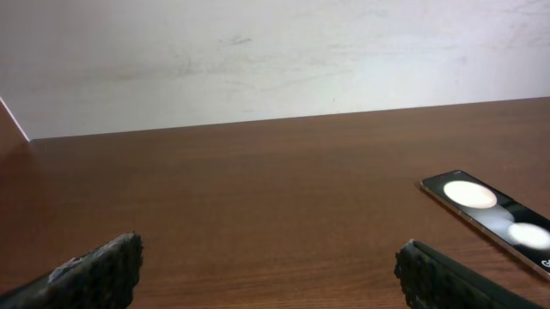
Advance the TCP 0.2 m along its approach direction: would it remain short of the phone located at (x=507, y=221)?
No
how far left-right is the phone located at (x=507, y=221) relative to the hand
Right 0.253 m
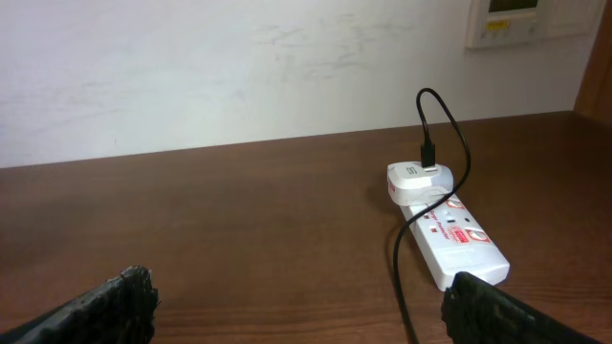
Advance the TCP 0.1 m along its approach direction: would it remain short of the power strip located at (x=457, y=247)?
Yes
how far left-right is the power strip located at (x=457, y=247) relative to the hand
Right 0.144 m
